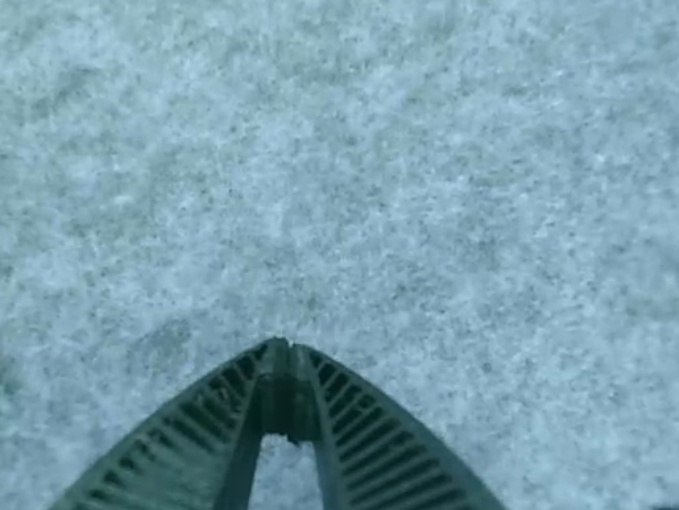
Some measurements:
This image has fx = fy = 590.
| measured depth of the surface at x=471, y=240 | 13.6 cm |
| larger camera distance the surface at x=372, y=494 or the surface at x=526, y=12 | the surface at x=526, y=12 |
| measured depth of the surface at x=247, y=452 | 9.9 cm |
